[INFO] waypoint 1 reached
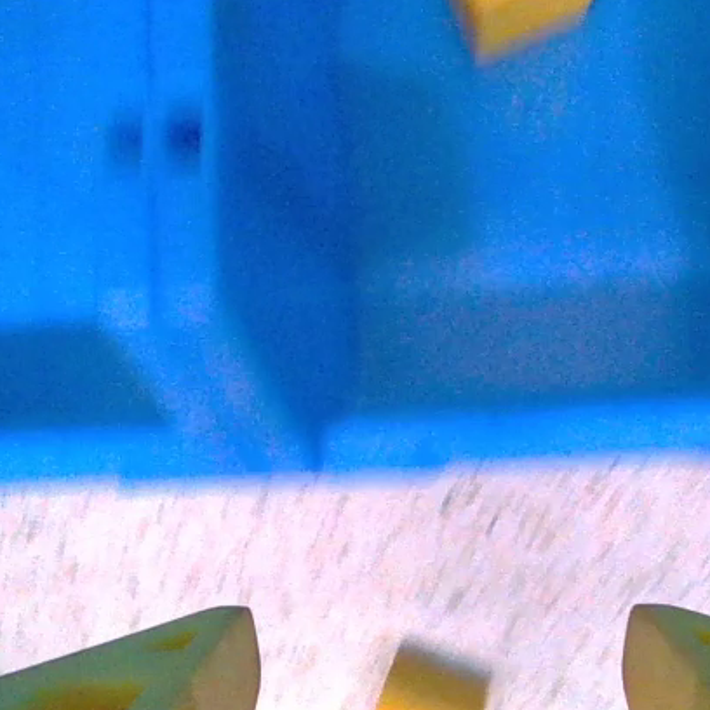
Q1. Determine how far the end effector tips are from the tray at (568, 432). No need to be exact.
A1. About 8 cm from the tray at (568, 432).

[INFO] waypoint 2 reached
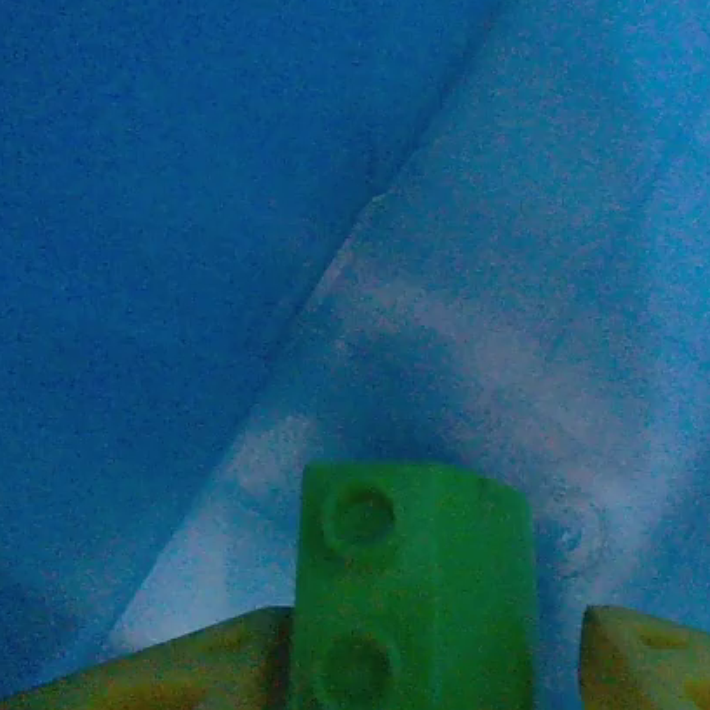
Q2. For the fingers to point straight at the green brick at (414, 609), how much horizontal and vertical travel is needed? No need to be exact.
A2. Move 0 cm to the left and 2 cm up to align with the green brick at (414, 609).

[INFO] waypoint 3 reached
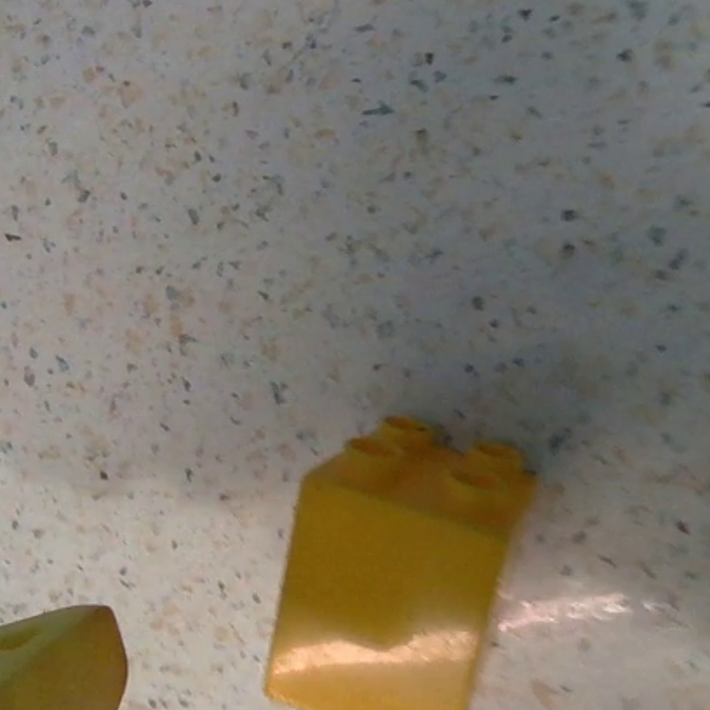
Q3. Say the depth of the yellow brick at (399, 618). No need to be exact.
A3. It's roughly 10 cm from the lens.

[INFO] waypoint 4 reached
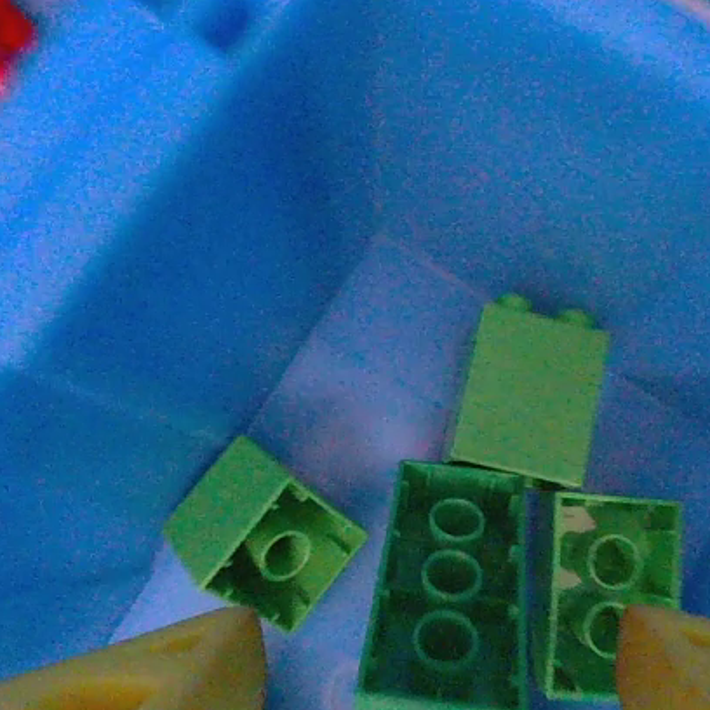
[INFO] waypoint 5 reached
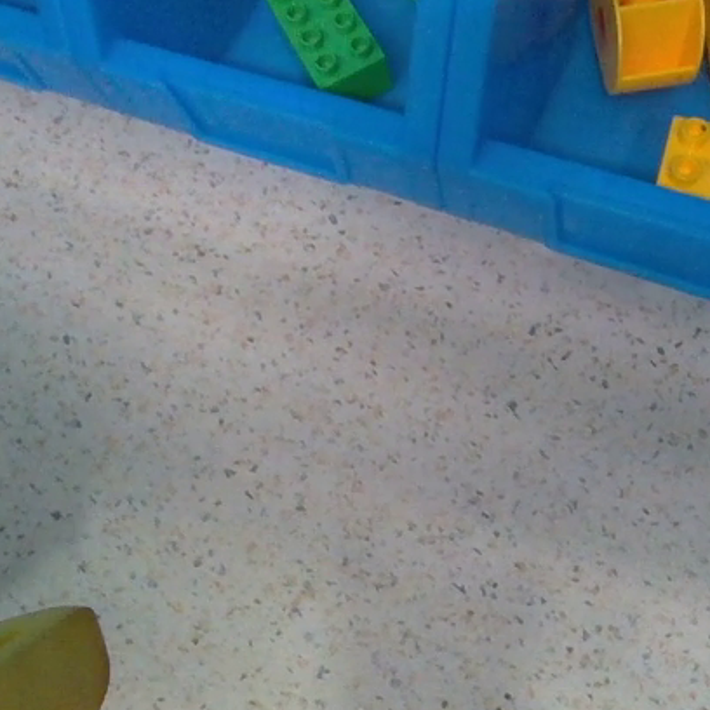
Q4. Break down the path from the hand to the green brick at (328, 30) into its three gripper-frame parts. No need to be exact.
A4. 5 cm to the left, 8 cm up and 26 cm forward, gripper frame.

